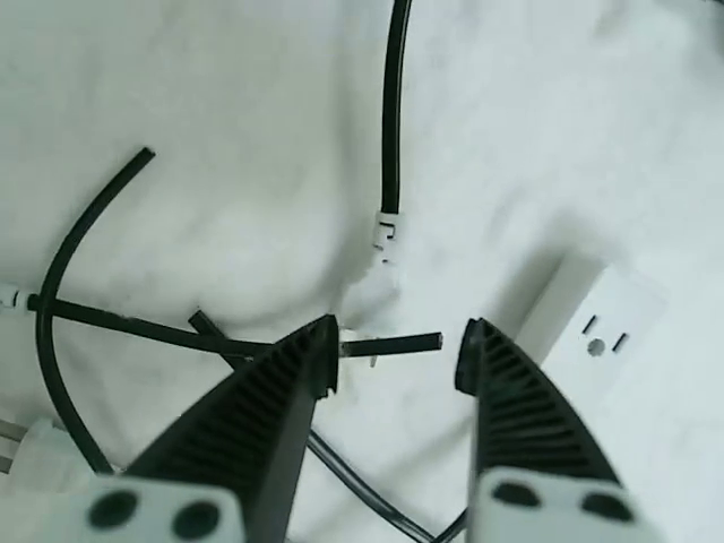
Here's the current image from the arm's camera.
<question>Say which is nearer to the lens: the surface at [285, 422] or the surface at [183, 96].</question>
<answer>the surface at [285, 422]</answer>
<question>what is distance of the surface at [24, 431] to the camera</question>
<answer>17.2 cm</answer>
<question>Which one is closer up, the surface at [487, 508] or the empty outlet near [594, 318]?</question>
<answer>the surface at [487, 508]</answer>
